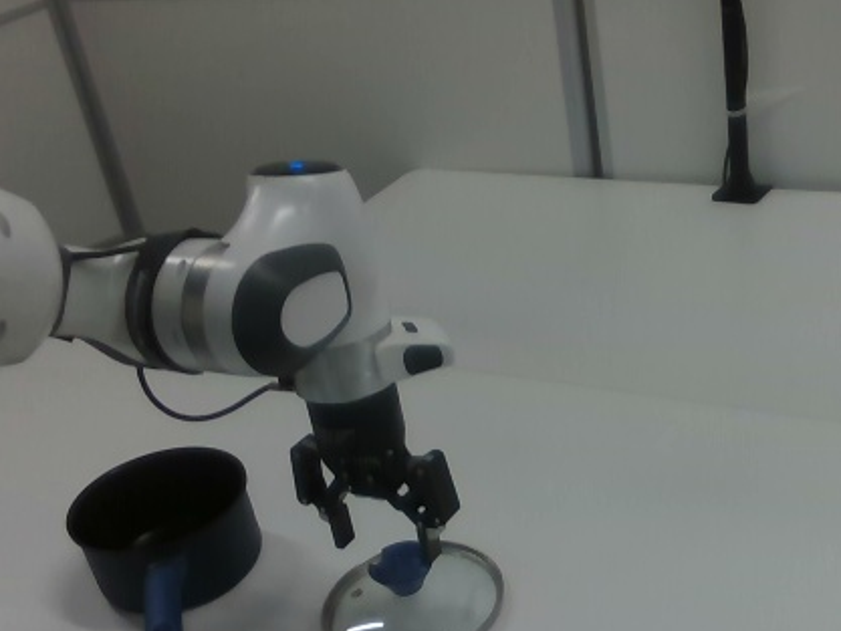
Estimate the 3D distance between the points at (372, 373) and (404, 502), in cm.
12.1
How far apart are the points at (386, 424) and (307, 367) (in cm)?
8.2
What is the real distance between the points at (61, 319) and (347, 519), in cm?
33.9
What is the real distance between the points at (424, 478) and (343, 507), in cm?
12.3
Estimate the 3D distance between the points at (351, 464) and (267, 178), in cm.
25.6
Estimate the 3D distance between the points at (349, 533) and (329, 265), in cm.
30.4
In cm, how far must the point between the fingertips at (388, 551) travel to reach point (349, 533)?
4.4
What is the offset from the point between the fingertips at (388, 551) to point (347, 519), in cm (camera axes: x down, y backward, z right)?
-2.8, -1.4, -3.8
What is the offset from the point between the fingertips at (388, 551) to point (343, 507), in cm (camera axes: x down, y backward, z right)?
-3.9, -0.7, -4.0
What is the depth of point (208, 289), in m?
0.834
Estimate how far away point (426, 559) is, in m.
1.044
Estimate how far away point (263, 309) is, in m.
0.832
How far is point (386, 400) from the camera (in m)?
0.984
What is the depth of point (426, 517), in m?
1.025
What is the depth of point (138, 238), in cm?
90.0
